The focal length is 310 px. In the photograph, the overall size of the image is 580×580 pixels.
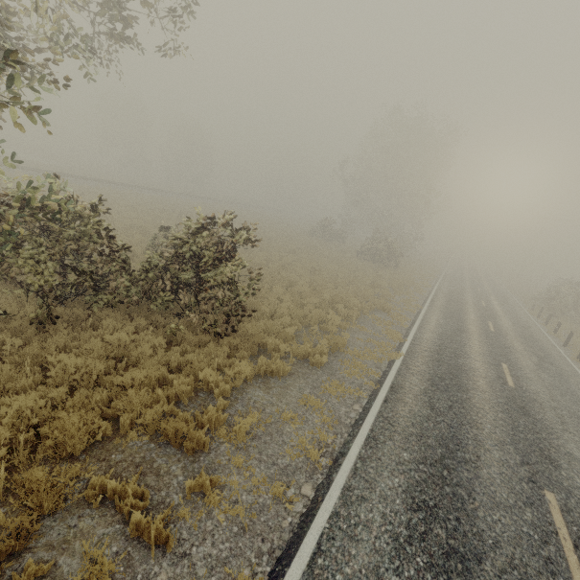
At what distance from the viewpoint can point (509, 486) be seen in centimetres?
625

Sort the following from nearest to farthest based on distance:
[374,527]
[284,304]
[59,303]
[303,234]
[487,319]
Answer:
[374,527] → [59,303] → [284,304] → [487,319] → [303,234]

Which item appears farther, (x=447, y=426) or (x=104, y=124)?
(x=104, y=124)

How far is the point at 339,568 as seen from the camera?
413 centimetres

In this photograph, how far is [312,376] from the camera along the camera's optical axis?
8.74 m

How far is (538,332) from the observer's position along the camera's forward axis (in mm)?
20285

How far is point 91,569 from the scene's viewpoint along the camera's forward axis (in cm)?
313

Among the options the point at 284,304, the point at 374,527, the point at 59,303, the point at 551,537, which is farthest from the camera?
the point at 284,304

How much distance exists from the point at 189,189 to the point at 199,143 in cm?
855

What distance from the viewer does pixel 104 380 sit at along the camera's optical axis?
256 inches

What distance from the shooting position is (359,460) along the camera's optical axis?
6018mm

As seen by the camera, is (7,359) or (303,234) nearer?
(7,359)

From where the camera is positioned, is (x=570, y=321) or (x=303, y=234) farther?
(x=303, y=234)

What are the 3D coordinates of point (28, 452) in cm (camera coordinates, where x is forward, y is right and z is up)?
(474, -408, -254)

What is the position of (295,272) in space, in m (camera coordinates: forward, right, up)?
(19.80, 0.36, 1.12)

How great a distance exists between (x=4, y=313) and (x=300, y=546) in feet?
26.2

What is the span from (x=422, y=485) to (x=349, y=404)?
2.48 m

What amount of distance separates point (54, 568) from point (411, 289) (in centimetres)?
2429

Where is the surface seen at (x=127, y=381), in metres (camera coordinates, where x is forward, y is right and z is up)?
(6.22, -3.31, -1.85)

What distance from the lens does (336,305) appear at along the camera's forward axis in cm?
1433

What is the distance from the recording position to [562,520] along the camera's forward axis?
227 inches
